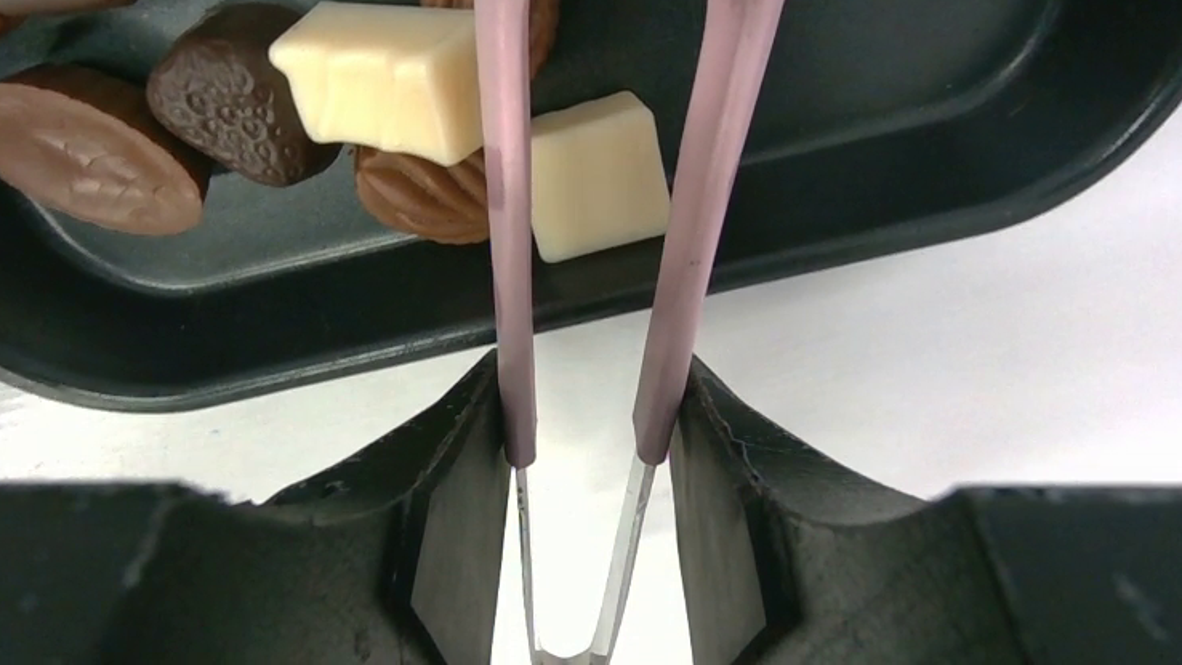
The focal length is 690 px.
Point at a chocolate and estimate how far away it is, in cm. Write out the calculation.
Pixel: (60, 128)
Opposite edges: (59, 211), (109, 77)
Apparent size = sqrt((109 - 59)^2 + (211 - 77)^2) = 143 px
Real size: about 2.6 cm
Distance = focal length * real size / apparent size = 690 * 2.6 / 143 = 12.5 cm
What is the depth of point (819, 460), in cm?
8.6
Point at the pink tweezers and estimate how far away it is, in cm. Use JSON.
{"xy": [721, 96], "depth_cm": 9.4}
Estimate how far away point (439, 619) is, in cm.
7.2
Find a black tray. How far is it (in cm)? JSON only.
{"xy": [1003, 28], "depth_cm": 13.7}
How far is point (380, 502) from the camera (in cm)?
6.9
